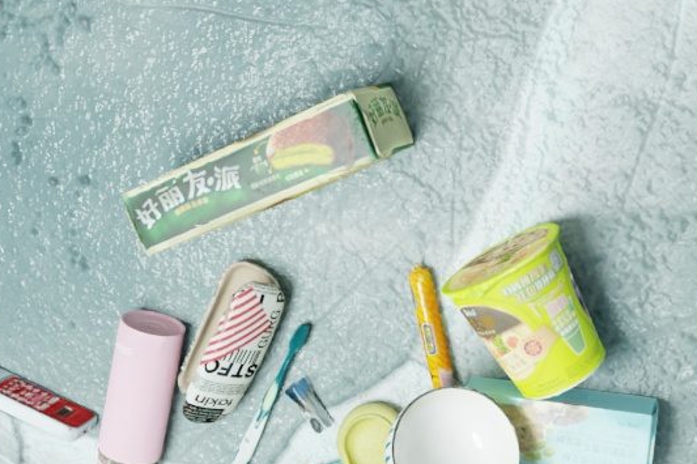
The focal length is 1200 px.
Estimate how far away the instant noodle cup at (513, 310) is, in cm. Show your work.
Edges: (494, 245), (572, 388)
Real size ~ 14.0 cm
Size in the image = sqrt((572 - 494)**2 + (388 - 245)**2) = 163 px
Distance = focal length * real size / size in the image = 1200 * 14.0 / 163 = 103.1 cm
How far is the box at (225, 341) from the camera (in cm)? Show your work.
Edges: (265, 268), (195, 423)
Real size ~ 16.5 cm
Size in the image = sqrt((265 - 195)**2 + (423 - 268)**2) = 170 px
Distance = focal length * real size / size in the image = 1200 * 16.5 / 170 = 116.5 cm
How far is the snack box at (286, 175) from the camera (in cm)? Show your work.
Edges: (134, 228), (402, 107)
Real size ~ 25.9 cm
Size in the image = sqrt((402 - 134)**2 + (228 - 107)**2) = 294 px
Distance = focal length * real size / size in the image = 1200 * 25.9 / 294 = 105.7 cm
